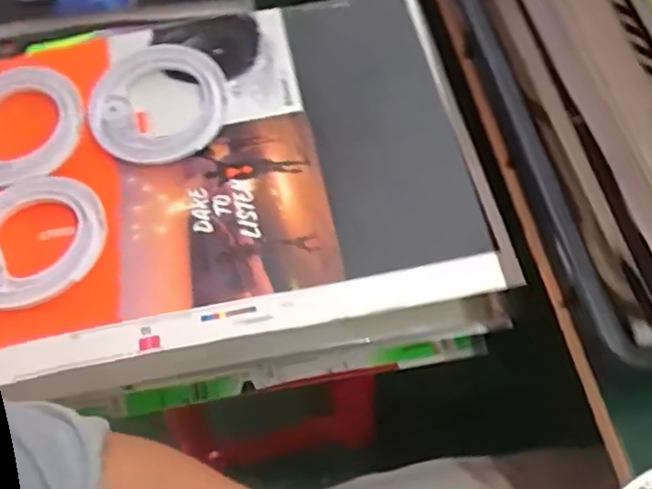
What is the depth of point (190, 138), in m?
0.62
